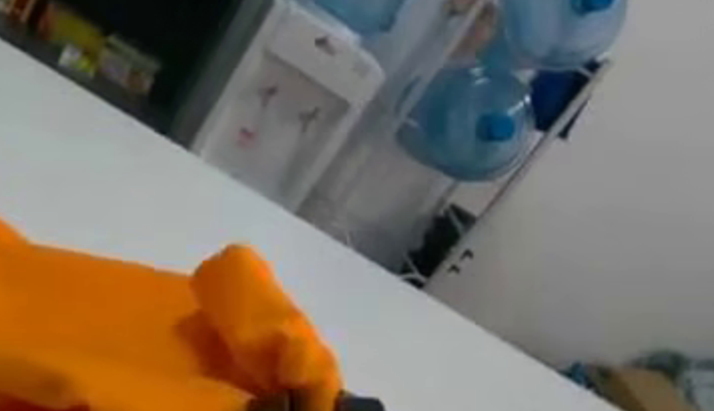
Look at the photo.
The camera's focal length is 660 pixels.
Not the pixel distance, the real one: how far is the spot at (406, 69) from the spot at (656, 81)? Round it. 0.7 meters
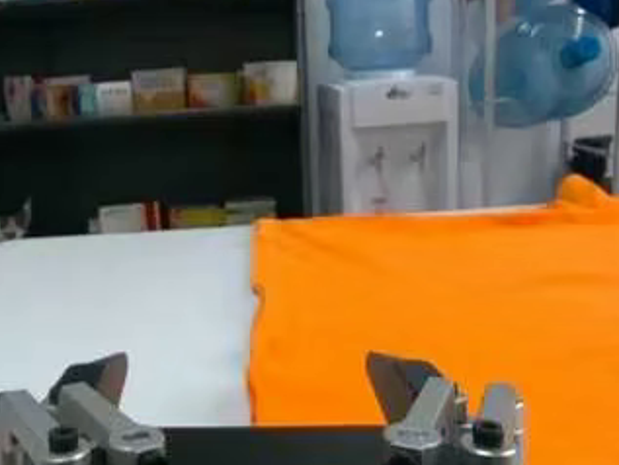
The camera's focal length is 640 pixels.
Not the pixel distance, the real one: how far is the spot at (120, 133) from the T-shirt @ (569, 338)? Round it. 1.7 meters
